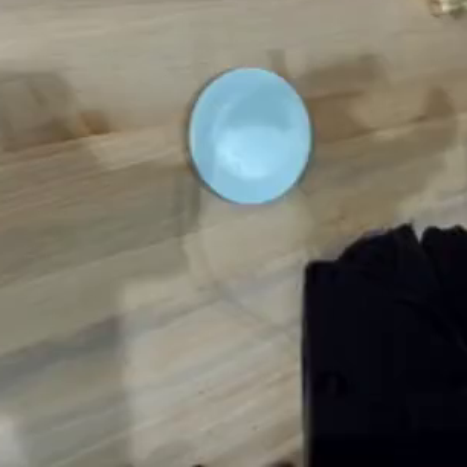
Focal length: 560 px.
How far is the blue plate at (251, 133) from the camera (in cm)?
47.6
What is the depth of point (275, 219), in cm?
49.9
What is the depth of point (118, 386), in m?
0.43
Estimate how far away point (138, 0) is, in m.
0.42
